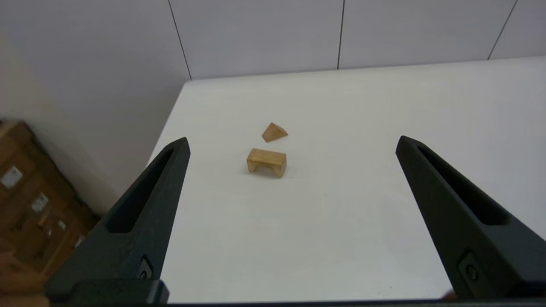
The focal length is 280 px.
Estimate the distance that separates the spot at [57, 173] and the spot at [463, 40].
[a] 567 cm
[b] 69 cm
[c] 139 cm
[d] 281 cm
Answer: c
Let me know the depth of the spot at [57, 173].
[a] 103 cm
[b] 63 cm
Answer: a
What is the depth value of the spot at [45, 238]?
[a] 49 cm
[b] 97 cm
[c] 25 cm
[d] 13 cm
Answer: b
